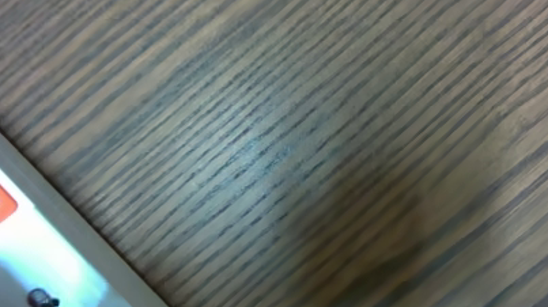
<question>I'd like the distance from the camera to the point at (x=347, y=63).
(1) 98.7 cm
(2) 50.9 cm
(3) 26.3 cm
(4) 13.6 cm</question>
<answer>(4)</answer>
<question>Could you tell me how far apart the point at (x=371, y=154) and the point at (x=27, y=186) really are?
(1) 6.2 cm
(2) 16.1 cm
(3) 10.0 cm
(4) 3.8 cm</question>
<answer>(3)</answer>
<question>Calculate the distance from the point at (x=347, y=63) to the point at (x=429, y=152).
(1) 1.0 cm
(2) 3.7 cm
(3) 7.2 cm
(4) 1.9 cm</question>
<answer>(2)</answer>
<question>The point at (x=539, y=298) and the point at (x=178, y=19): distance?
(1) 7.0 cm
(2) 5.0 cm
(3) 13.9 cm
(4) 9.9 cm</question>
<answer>(3)</answer>
